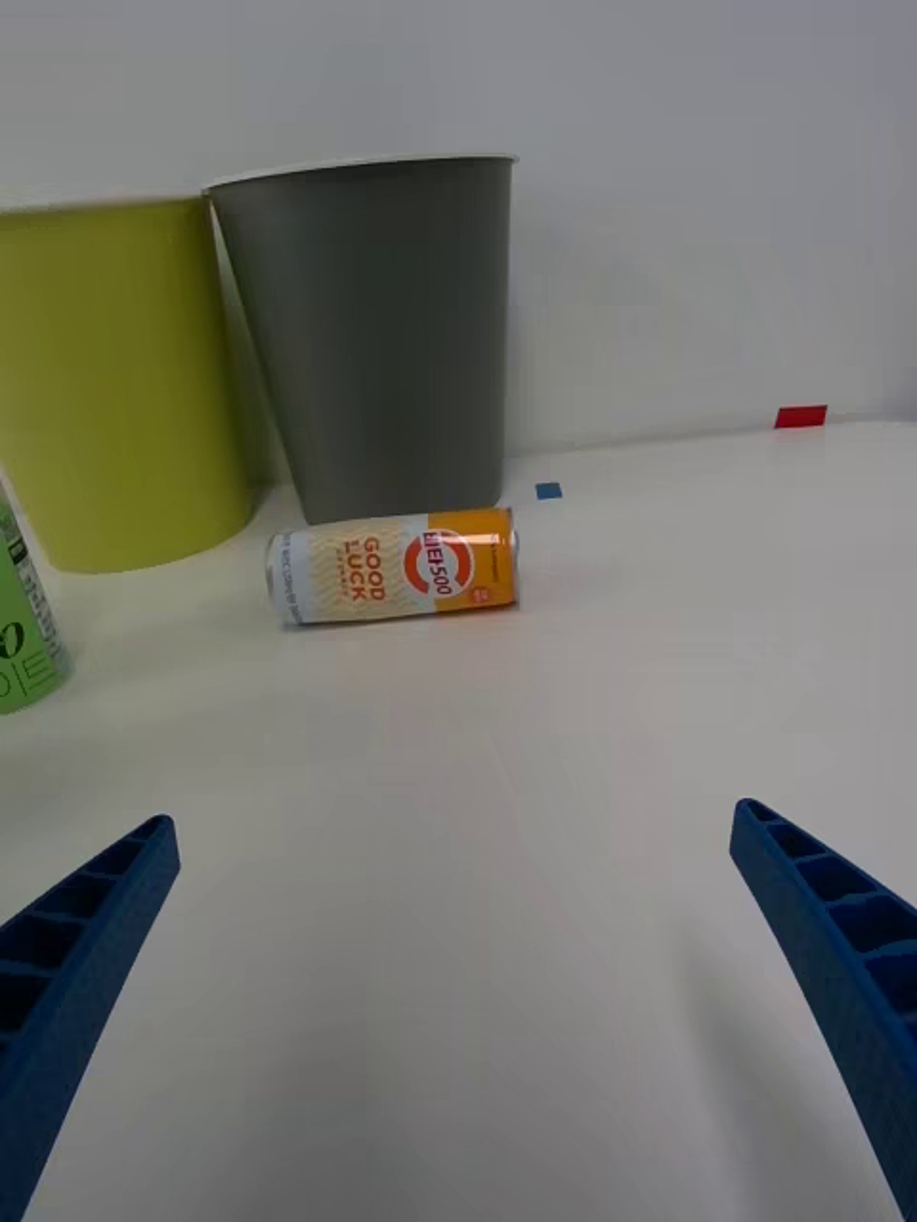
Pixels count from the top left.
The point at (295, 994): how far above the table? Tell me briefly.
Its height is 0.0 cm.

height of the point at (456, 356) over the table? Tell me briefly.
It's 11.6 cm up.

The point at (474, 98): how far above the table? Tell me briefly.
It's 27.4 cm up.

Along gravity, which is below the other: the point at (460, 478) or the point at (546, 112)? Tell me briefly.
The point at (460, 478) is lower.

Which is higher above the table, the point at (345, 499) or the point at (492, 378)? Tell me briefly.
The point at (492, 378) is higher.

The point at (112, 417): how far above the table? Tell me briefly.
Its height is 10.6 cm.

